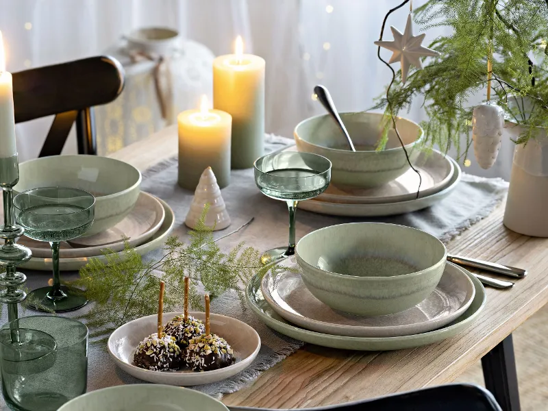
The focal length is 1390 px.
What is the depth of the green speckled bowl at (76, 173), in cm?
202.4
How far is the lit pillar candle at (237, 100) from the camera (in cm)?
224.2
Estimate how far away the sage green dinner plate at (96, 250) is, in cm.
184.8
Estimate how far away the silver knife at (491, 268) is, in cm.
188.1
